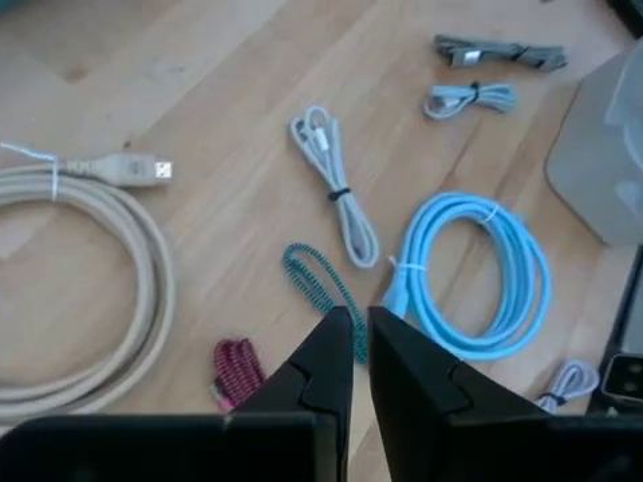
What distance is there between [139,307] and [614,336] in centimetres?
43.1

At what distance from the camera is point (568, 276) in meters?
0.410

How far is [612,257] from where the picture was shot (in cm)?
44.5

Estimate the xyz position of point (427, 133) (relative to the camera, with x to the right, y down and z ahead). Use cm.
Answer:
(9.0, -9.1, 37.0)

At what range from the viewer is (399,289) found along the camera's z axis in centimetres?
29.3

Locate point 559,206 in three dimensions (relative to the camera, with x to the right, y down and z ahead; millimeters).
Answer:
(232, -33, 424)

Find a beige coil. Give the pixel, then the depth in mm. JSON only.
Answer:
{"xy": [18, 295], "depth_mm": 224}

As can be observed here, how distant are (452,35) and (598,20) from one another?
252mm

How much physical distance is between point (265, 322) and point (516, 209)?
25.8 centimetres

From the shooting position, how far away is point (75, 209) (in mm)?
244

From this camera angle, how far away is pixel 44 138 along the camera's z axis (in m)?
0.245

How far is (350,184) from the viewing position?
326 mm

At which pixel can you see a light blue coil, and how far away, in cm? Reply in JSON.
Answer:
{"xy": [476, 275], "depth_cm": 36.1}

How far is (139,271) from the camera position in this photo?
9.37 inches

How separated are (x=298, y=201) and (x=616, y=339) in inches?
13.76

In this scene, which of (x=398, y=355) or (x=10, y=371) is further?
(x=10, y=371)

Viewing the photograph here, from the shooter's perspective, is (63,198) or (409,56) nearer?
(63,198)

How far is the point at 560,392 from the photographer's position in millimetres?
357

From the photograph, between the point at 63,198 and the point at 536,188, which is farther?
the point at 536,188
